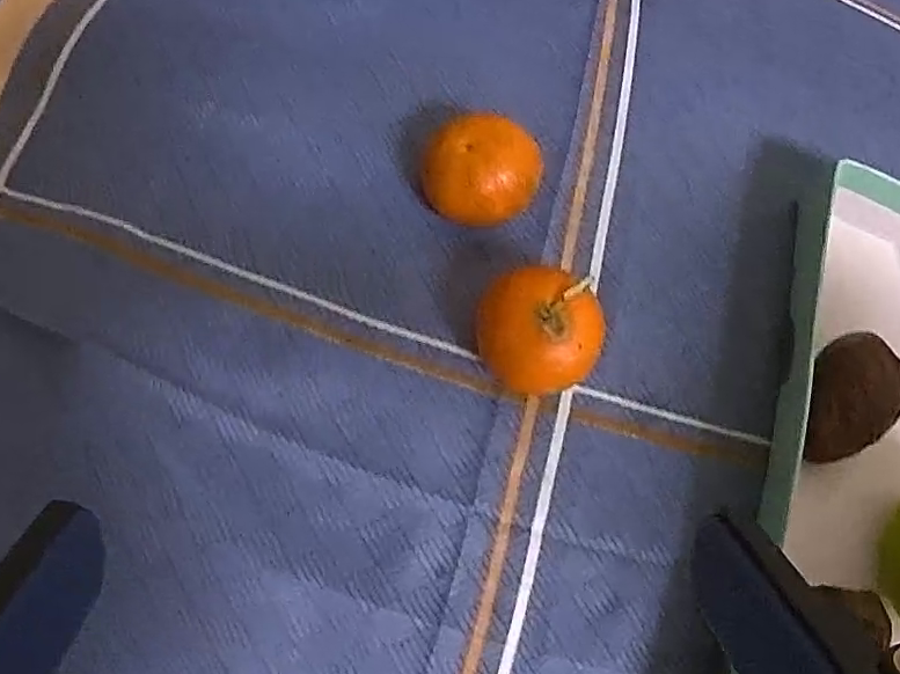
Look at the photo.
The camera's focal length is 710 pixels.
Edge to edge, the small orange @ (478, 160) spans 1.4 inches.
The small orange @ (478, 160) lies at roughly 8.0 inches from the camera.
